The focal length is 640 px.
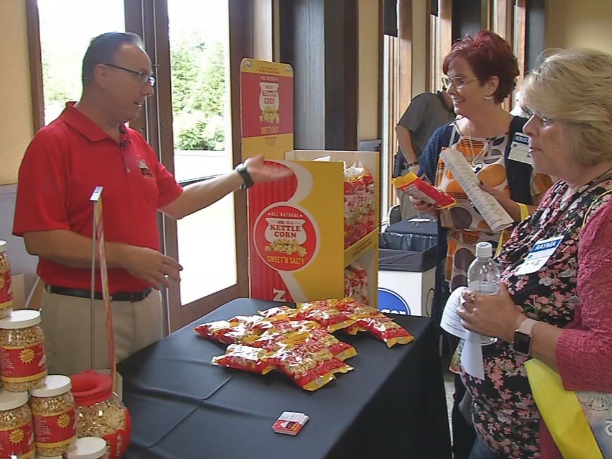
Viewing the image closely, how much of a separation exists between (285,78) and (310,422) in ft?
4.43

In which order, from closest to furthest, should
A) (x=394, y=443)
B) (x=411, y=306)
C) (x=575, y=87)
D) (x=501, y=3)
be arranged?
(x=575, y=87) → (x=394, y=443) → (x=411, y=306) → (x=501, y=3)

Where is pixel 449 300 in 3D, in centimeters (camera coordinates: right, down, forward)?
(33, 16, 146)

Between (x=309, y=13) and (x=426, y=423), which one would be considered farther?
(x=309, y=13)

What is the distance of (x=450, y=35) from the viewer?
22.5ft

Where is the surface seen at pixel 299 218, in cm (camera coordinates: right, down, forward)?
(-2, -3, 191)

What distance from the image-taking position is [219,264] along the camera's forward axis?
3.73 m

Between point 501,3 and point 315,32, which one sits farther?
point 501,3

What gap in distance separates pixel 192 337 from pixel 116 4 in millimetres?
1921

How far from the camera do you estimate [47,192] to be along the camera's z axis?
164cm

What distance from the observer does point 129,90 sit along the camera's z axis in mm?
1837

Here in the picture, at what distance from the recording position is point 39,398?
919 millimetres

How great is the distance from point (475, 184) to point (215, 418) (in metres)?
1.09

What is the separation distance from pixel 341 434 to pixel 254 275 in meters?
0.94

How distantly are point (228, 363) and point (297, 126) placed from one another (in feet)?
8.85

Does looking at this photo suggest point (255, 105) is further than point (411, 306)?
No

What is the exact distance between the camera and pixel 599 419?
110 cm

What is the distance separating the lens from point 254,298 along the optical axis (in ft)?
6.70

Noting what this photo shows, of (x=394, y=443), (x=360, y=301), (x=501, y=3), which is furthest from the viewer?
(x=501, y=3)

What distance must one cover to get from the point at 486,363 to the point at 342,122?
9.02 ft

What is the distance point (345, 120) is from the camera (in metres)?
3.91

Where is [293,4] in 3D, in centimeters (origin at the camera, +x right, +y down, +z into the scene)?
(-7, -136, 384)

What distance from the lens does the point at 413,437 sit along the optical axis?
1.62 m
